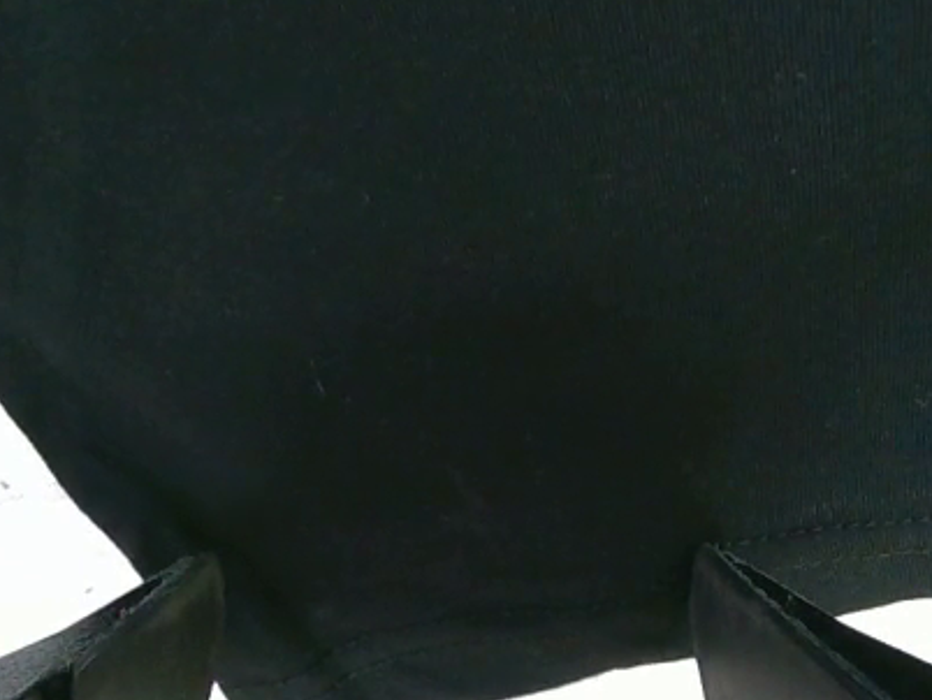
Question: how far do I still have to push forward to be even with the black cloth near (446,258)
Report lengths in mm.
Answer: 9mm

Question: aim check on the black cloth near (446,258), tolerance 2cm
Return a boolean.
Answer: false

